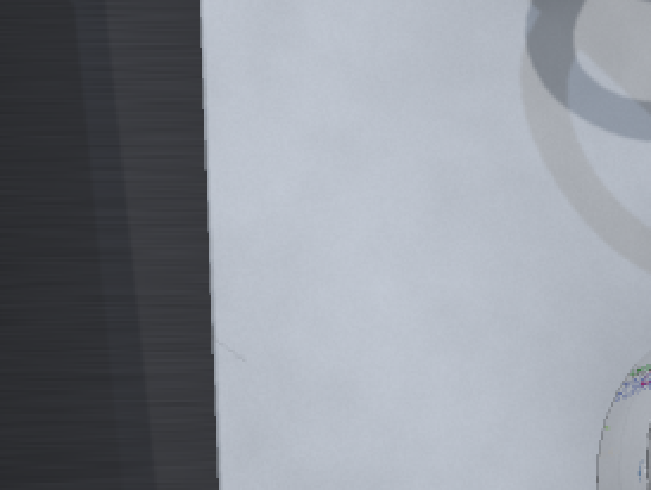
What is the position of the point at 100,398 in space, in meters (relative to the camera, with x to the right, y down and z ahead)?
(-0.051, 0.035, 0.287)

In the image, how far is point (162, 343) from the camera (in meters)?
0.293

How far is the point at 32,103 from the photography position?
302 millimetres

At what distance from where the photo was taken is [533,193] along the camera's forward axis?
0.321 m

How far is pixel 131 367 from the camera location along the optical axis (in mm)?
290

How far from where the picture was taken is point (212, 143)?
0.309 metres

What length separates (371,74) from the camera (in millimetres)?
322

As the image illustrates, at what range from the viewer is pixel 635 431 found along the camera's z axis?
0.937 ft

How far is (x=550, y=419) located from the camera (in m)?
0.307

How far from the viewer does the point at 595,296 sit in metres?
0.318
